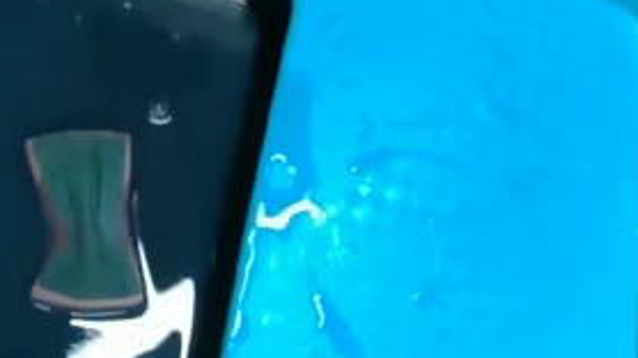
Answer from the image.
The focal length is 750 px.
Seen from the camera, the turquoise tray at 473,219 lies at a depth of 19.0 inches.
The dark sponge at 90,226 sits 15.3 inches from the camera.
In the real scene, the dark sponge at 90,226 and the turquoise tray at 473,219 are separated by 9.4 inches, point to point.
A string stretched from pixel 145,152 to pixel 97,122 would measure 1.2 inches.
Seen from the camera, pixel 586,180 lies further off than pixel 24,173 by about 5.0 inches.
